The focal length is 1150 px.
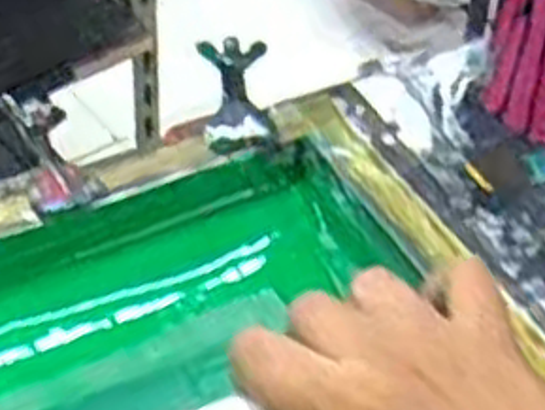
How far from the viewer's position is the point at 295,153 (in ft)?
2.064

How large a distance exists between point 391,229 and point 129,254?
0.452ft

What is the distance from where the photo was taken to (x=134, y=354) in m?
0.565

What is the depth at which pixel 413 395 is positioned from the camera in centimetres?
37.7

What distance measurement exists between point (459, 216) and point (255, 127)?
0.422ft

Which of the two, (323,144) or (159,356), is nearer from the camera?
(159,356)

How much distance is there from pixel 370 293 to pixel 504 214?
0.252 m

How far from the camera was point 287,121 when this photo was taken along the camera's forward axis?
0.641 meters

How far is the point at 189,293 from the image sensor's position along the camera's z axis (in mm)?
598

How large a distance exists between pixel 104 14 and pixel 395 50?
81.8 cm

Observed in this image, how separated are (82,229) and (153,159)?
5.7 cm

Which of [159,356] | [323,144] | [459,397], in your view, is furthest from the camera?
[323,144]

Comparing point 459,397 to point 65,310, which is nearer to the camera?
point 459,397

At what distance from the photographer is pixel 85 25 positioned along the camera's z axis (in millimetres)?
1456

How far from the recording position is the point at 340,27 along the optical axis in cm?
218.5

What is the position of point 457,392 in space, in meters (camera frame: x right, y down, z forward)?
(0.061, 0.062, 0.379)

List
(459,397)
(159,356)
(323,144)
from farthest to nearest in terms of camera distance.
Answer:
(323,144) → (159,356) → (459,397)

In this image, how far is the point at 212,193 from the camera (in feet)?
2.033

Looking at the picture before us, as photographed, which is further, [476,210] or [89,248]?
[476,210]

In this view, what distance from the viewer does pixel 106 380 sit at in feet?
1.806

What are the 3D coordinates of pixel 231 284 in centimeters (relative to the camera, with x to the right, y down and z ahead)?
(-2.2, 4.1, 59.7)

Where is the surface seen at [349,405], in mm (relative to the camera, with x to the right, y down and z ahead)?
(26, 66, 379)

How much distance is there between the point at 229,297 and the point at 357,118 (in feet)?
0.569
